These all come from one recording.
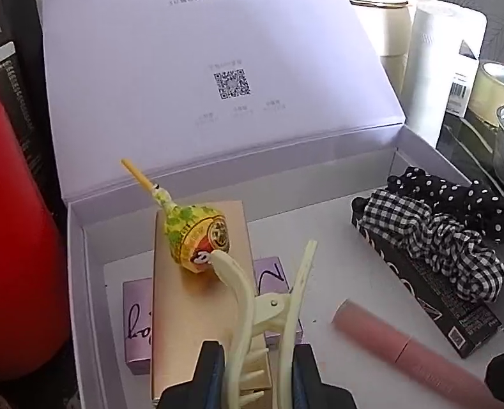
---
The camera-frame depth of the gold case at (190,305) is 15.0 centimeters.
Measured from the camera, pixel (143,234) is 23.1 centimeters away.
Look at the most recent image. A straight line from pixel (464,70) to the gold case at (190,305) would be 36.0 centimeters long.
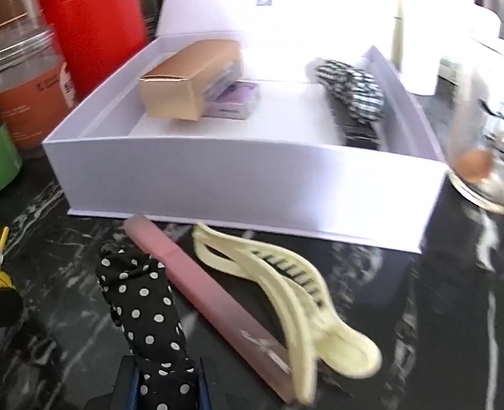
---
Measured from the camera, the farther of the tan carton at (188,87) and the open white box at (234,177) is the tan carton.
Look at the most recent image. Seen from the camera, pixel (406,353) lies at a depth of 14.6 centimeters.
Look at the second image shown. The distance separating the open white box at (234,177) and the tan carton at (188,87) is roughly 9.9 centimeters.
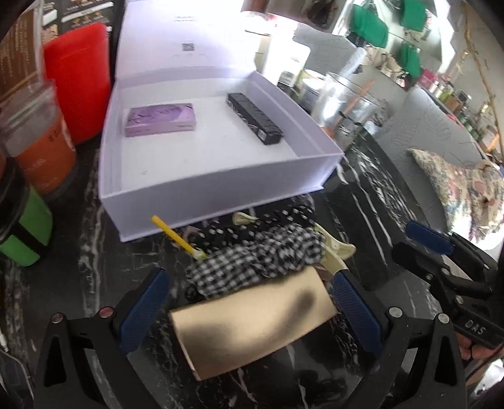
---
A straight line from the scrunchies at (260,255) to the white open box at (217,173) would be 6.1 centimeters long.
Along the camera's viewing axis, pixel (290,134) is 25.6 centimeters out.
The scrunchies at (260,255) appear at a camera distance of 11.0 centimeters.
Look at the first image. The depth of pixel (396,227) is 20.5 centimeters.
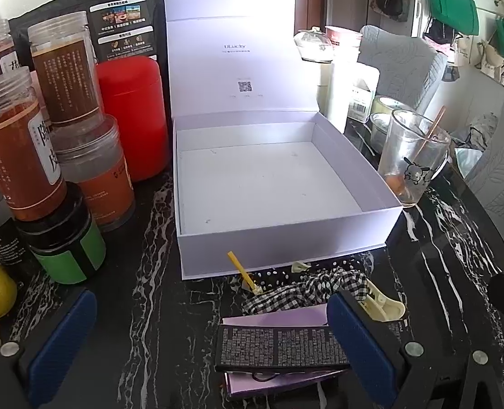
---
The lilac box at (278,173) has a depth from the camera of 36.8 centimeters.
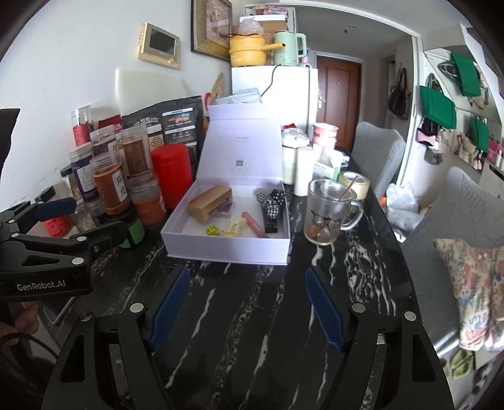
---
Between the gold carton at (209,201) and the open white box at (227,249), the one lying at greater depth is the gold carton.
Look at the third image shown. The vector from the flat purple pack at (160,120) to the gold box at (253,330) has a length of 23.3 centimeters.
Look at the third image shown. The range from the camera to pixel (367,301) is 7.2 centimeters.
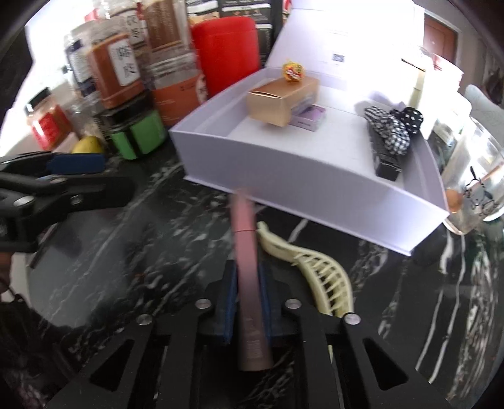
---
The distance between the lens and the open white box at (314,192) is 12.5 centimeters.
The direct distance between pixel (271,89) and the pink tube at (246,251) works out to 17.1 centimeters.
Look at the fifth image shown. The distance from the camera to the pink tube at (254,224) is 39.7 centimeters.
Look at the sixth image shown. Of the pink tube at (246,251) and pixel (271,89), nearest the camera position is the pink tube at (246,251).
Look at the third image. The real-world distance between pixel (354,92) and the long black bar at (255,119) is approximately 13.4 centimeters.
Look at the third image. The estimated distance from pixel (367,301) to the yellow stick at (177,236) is 10.4 centimeters.
